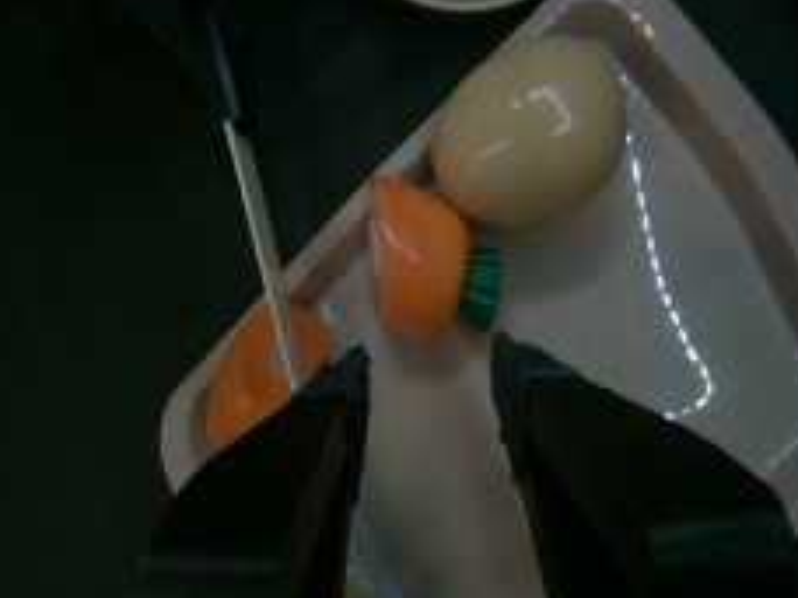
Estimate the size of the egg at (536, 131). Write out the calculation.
Actual size ≈ 5.4 cm
Opposite edges: (435, 131), (624, 131)
Apparent size = 624 − 435 = 189 px
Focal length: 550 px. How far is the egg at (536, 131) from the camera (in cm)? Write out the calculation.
Depth = focal length × actual size / apparent size = 550 × 5.4 / 189 = 15.7 cm
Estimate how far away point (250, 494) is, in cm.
8.2
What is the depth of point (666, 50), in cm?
17.0
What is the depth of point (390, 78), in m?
0.20
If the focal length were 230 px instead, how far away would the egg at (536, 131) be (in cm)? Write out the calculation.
Depth = focal length × actual size / apparent size = 230 × 5.4 / 189 = 6.6 cm
